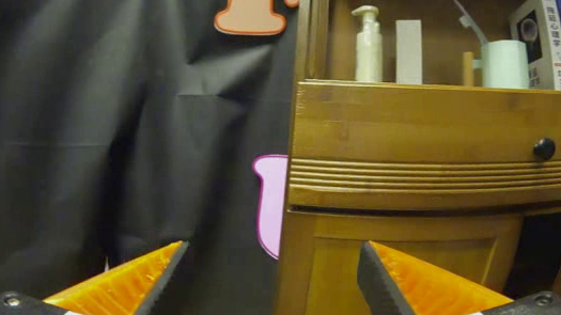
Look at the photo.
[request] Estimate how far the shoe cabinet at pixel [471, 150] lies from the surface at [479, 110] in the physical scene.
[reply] About 4.5cm
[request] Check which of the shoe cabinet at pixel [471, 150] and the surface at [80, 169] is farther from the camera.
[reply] The surface at [80, 169]
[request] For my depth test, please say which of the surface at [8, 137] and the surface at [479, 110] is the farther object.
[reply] The surface at [8, 137]
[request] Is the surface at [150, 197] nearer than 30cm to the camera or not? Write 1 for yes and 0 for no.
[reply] 0
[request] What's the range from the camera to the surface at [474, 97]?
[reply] About 29.7cm
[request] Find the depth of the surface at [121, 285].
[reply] About 11.0cm
